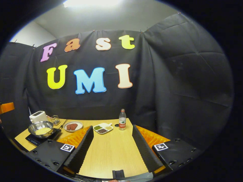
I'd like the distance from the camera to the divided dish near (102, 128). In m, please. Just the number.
0.645

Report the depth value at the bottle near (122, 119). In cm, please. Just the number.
62.0

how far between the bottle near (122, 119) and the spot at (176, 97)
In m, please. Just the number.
0.521

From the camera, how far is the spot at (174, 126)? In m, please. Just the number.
0.565

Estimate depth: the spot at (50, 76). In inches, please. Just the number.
27.3

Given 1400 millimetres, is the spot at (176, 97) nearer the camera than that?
Yes

